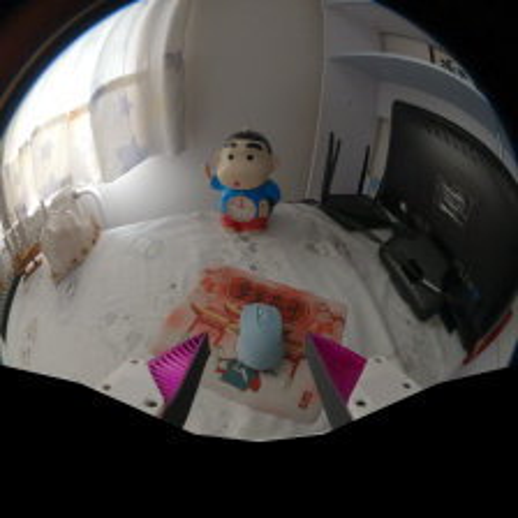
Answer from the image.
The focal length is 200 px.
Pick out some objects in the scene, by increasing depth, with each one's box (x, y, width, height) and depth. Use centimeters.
1. red mouse pad: [150, 266, 197, 157]; 22.1 cm
2. light blue computer mouse: [236, 303, 48, 67]; 23.2 cm
3. cartoon boy figurine: [206, 127, 76, 107]; 32.6 cm

